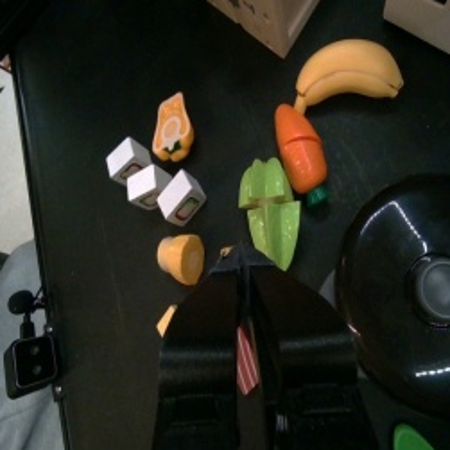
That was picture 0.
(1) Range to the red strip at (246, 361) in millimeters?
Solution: 258 mm
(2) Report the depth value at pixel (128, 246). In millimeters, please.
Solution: 351 mm
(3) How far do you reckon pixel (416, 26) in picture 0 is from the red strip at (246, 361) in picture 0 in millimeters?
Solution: 267 mm
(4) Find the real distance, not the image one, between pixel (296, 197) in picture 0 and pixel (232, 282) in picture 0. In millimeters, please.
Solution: 183 mm
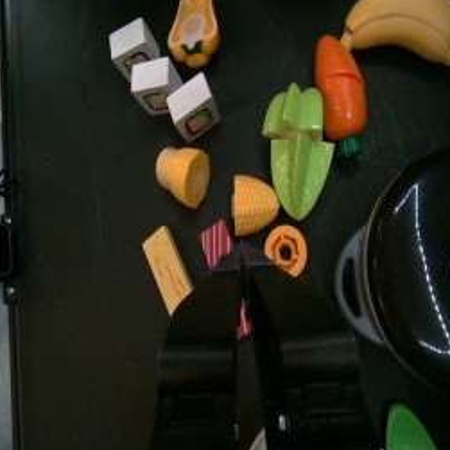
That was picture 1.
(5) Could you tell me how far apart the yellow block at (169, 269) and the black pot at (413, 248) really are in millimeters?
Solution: 185 mm
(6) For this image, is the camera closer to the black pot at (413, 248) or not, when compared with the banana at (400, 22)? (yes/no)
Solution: Yes
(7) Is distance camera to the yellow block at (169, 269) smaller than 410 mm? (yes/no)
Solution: Yes
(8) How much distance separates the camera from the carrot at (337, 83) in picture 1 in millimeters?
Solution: 220 mm
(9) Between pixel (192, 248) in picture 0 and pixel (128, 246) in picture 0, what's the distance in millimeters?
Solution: 111 mm
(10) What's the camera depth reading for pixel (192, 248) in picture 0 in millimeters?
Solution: 283 mm
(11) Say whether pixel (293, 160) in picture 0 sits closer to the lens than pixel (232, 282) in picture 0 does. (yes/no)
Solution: No
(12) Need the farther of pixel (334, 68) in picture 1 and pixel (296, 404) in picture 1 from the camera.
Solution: Pixel (334, 68) in picture 1
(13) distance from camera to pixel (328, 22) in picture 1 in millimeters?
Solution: 264 mm
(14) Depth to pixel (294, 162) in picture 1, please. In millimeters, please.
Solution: 210 mm
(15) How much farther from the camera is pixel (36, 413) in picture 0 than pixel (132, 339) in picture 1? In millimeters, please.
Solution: 108 mm
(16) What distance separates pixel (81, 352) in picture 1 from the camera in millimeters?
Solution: 278 mm
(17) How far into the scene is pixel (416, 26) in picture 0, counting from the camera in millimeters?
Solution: 240 mm
